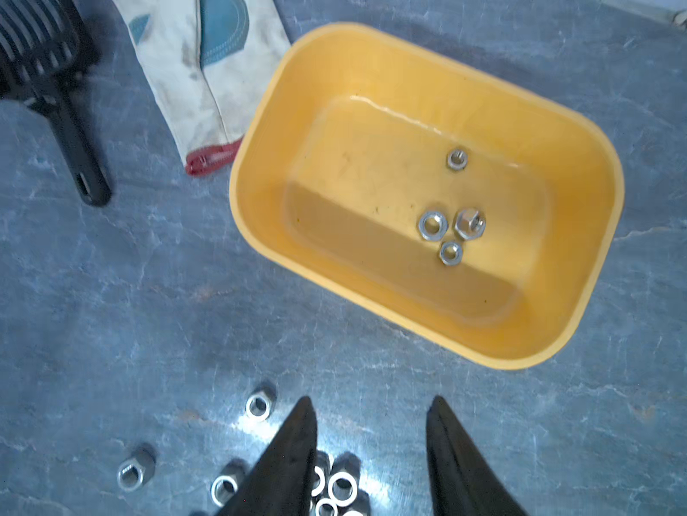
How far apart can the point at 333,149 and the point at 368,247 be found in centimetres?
8.8

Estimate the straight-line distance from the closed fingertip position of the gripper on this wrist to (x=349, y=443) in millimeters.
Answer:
177

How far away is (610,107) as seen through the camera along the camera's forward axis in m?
0.229

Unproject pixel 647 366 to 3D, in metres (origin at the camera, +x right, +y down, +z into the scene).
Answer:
(0.247, 0.082, 0.215)

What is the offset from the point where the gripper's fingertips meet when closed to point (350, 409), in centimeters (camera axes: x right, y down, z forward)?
(-0.2, 6.9, 15.0)

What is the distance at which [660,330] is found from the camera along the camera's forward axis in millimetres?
215

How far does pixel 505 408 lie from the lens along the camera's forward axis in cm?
22.8

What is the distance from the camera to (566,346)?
0.736 feet

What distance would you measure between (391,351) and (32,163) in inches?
14.77

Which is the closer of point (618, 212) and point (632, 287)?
point (618, 212)

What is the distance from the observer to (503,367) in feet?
0.567

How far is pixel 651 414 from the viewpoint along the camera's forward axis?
0.212 metres

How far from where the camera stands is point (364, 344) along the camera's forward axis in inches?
9.71

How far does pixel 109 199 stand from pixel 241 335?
172 millimetres

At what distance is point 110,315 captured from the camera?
11.03 inches

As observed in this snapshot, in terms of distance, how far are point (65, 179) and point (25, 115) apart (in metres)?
0.076

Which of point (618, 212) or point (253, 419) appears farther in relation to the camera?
point (253, 419)

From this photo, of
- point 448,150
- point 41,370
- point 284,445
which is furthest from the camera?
point 41,370

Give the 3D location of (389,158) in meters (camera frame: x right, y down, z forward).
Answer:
(0.041, -0.082, 0.249)

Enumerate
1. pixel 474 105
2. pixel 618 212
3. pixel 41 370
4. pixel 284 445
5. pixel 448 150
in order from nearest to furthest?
pixel 284 445 < pixel 618 212 < pixel 474 105 < pixel 448 150 < pixel 41 370

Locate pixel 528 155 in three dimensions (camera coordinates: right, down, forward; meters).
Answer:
(0.152, -0.078, 0.222)

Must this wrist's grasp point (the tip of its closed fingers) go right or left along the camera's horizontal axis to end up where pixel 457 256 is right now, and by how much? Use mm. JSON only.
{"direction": "right", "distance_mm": 85}

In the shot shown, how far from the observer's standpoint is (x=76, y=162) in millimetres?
278

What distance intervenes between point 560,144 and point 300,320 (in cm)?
23.9

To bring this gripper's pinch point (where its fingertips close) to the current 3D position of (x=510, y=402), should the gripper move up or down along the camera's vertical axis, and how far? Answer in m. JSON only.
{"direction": "down", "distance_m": 0.061}

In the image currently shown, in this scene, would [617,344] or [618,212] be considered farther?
[617,344]

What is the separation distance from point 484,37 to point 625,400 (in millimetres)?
311
